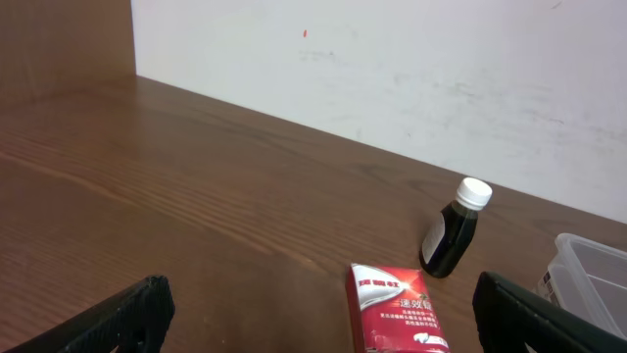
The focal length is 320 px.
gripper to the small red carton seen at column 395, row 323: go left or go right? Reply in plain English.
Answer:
Right, no doubt.
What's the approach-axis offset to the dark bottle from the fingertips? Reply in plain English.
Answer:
Roughly 7.9 inches.
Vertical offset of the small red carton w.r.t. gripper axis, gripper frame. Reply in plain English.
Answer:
Should be 5.5 inches down.
